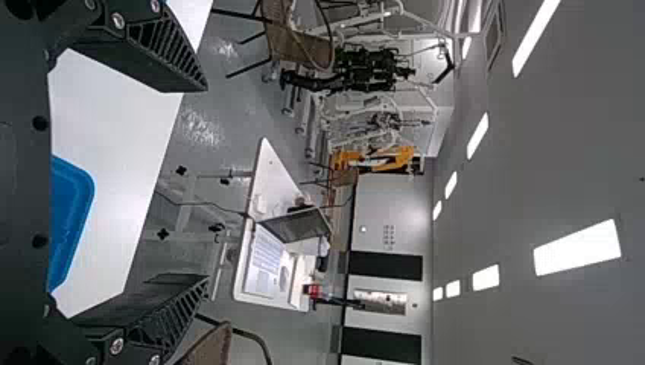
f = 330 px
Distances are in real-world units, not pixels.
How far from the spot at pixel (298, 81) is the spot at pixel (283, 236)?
2.367 m
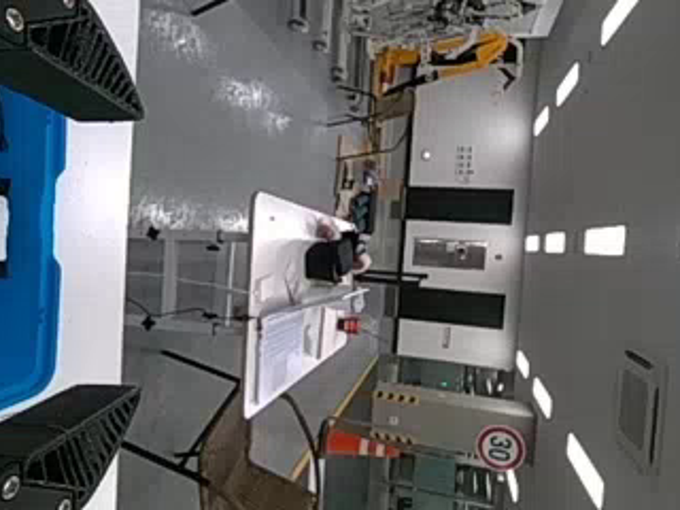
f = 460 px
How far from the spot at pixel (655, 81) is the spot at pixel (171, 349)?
4.482 m
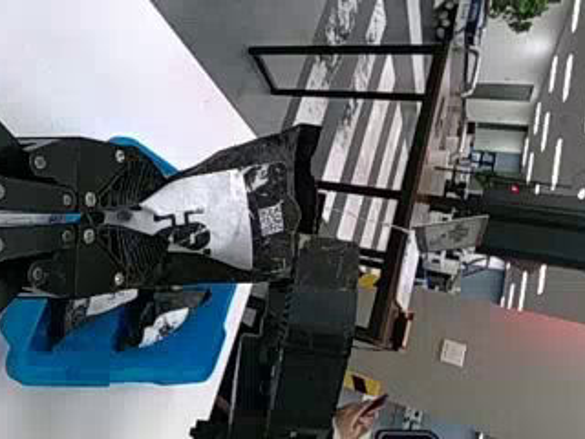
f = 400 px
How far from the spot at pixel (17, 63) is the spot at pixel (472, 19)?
8.081 m
